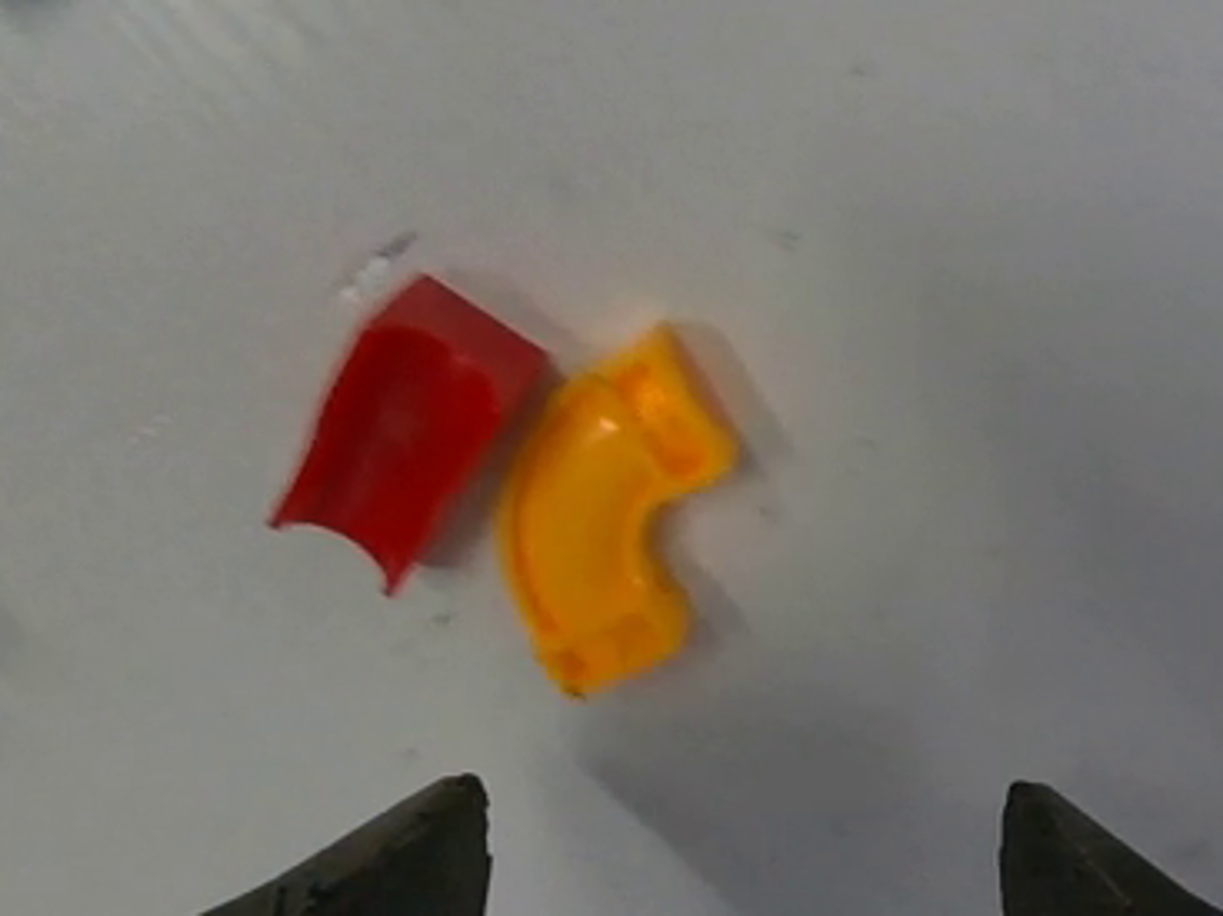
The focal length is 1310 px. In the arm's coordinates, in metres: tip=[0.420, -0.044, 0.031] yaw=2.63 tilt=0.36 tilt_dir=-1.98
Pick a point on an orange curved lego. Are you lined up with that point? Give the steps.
Orange curved lego: pixel (631, 438)
Going straight down, the gripper lands at: (750, 725)
Gap right in the image ≈ -0.011 m
Gap up in the image ≈ 0.041 m
Image right, in the arm's axes = (cos(yaw), sin(yaw)) = (cos(2.63), sin(2.63)) = (-0.872, 0.490)
Image up, in the arm's axes = (-sin(yaw), cos(yaw)) = (-0.490, -0.872)
Move = gap right × image right + gap up × image up = -0.011 × (-0.872, 0.490) + 0.041 × (-0.490, -0.872) = (-0.010, -0.041) m
Target = tip + move = (0.420, -0.044) + (-0.010, -0.041) = (0.410, -0.085) m
Distance to move = √((-0.010)² + (-0.041)²) = 0.042 m
Lined up (within 0.02 m)? 0.042 ≥ 0.02, so no
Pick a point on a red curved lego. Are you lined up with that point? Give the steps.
Red curved lego: pixel (431, 384)
Going straight down, the gripper lands at: (750, 725)
Gap right in the image ≈ -0.031 m
Gap up in the image ≈ 0.047 m
Image right, in the arm's axes = (cos(yaw), sin(yaw)) = (cos(2.63), sin(2.63)) = (-0.872, 0.490)
Image up, in the arm's axes = (-sin(yaw), cos(yaw)) = (-0.490, -0.872)
Move = gap right × image right + gap up × image up = -0.031 × (-0.872, 0.490) + 0.047 × (-0.490, -0.872) = (0.004, -0.056) m
Target = tip + move = (0.420, -0.044) + (0.004, -0.056) = (0.424, -0.100) m
Distance to move = √(0.004² + (-0.056)²) = 0.056 m
Lined up (within 0.02 m)? 0.056 ≥ 0.02, so no
